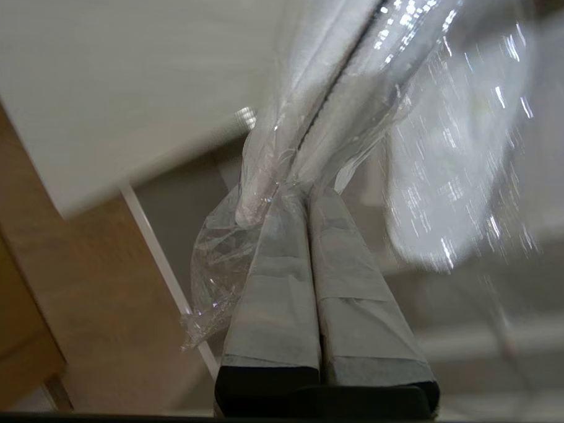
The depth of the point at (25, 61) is 0.314 m.
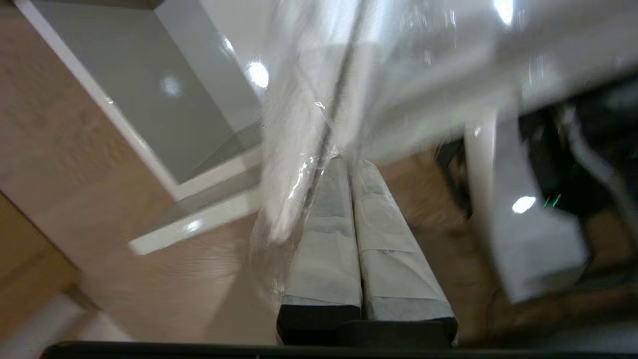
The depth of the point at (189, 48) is 0.428 m.
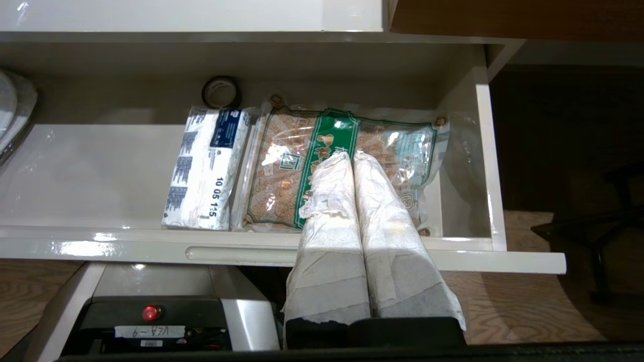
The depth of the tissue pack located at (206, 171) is 0.464 m.
